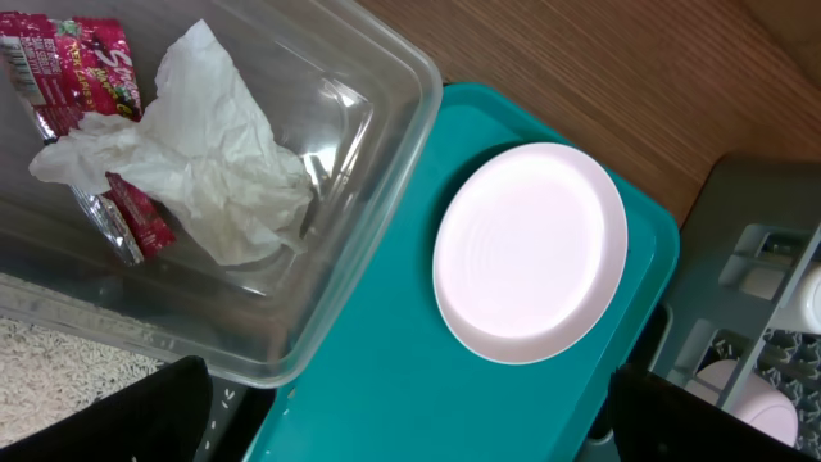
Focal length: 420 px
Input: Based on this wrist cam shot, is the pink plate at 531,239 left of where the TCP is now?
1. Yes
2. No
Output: 2. No
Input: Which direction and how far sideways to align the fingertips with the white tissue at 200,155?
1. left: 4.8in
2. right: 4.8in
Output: 1. left: 4.8in
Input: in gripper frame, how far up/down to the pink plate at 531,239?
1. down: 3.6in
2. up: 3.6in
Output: 1. down: 3.6in
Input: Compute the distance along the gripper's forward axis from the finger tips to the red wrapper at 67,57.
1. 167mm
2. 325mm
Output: 1. 167mm
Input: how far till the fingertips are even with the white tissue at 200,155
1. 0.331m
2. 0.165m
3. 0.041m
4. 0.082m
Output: 2. 0.165m
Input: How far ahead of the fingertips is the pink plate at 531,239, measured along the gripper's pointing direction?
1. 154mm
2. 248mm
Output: 2. 248mm
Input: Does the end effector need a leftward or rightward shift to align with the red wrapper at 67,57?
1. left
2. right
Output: 1. left
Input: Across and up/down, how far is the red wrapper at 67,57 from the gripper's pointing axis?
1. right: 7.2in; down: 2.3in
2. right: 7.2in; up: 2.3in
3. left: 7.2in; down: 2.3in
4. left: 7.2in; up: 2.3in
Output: 4. left: 7.2in; up: 2.3in
